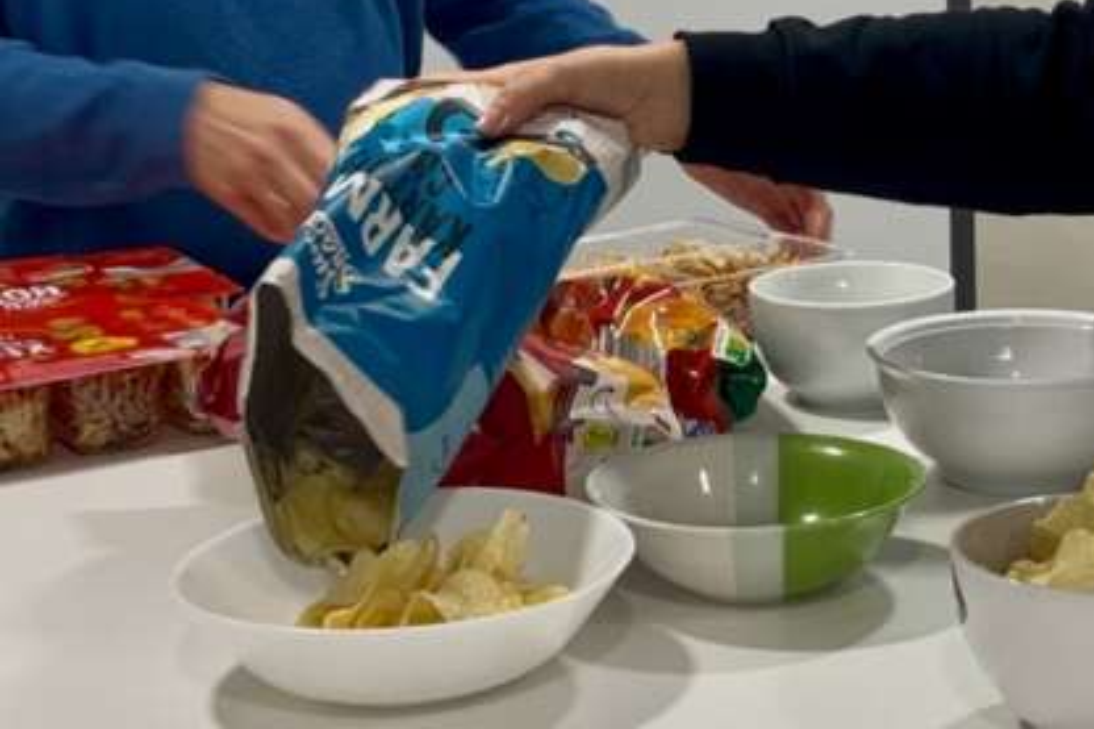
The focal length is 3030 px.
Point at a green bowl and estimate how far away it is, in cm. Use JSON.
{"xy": [758, 509], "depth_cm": 173.5}
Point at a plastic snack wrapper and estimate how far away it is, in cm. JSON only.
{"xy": [406, 303], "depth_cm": 154.3}
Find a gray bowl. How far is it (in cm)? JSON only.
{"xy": [1021, 393], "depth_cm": 173.3}
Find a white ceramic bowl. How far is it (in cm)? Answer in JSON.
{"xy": [403, 659], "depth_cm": 148.0}
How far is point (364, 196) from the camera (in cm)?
159.0
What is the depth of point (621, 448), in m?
1.77
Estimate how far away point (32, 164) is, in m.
2.00
